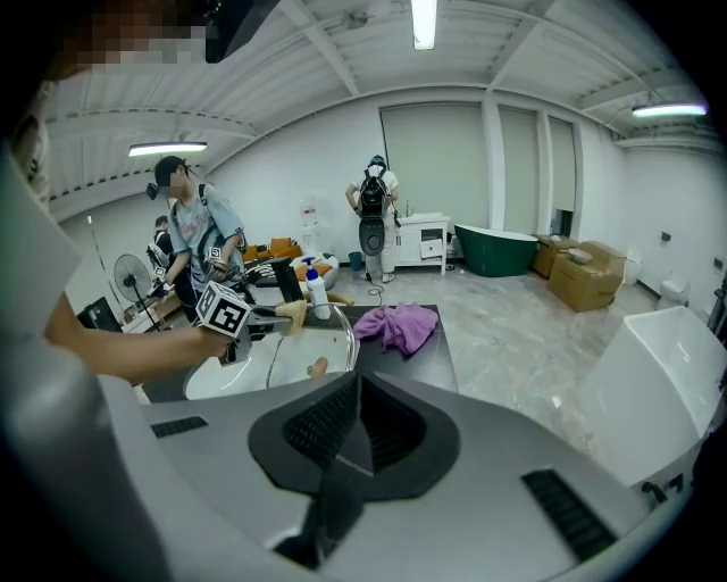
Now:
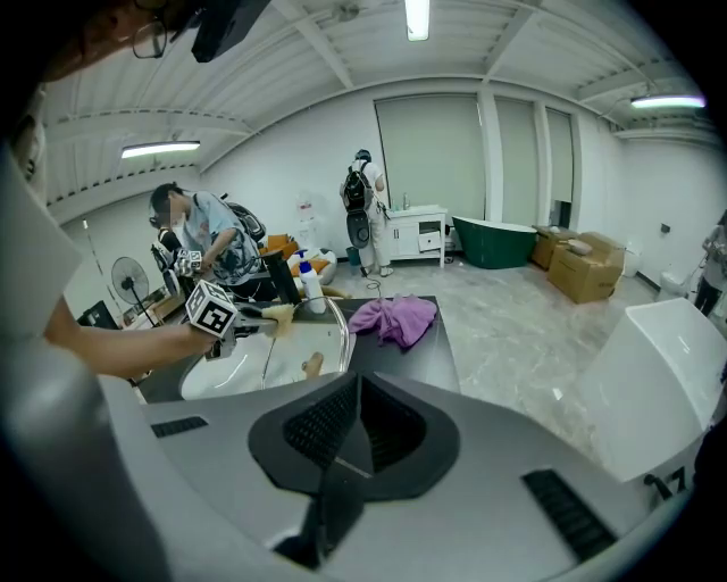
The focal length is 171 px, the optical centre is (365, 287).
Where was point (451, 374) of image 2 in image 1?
[451, 381]
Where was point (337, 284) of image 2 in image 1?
[339, 289]
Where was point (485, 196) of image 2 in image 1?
[487, 204]
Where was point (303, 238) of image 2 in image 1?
[306, 242]
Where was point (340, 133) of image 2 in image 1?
[345, 140]
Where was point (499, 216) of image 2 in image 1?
[500, 224]
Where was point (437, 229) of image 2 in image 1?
[439, 236]
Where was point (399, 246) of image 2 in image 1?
[401, 252]
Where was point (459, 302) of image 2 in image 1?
[460, 310]
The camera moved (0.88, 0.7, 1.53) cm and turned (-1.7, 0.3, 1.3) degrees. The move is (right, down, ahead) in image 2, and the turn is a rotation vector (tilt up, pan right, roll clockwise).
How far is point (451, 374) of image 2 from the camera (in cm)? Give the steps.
Same point in image 1: (451, 381)
Lens distortion: too large to triangulate
Depth by eye ≈ 24.1 cm
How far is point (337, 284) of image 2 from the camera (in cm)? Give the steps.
Same point in image 1: (339, 289)
Lens distortion: small
Corrected for the turn = (339, 289) rotated by (1.7, -0.3, -1.3) degrees = (338, 285)
Shift in x = 338 - 337 = 1 px, too small to triangulate
Depth by eye ≈ 235.6 cm
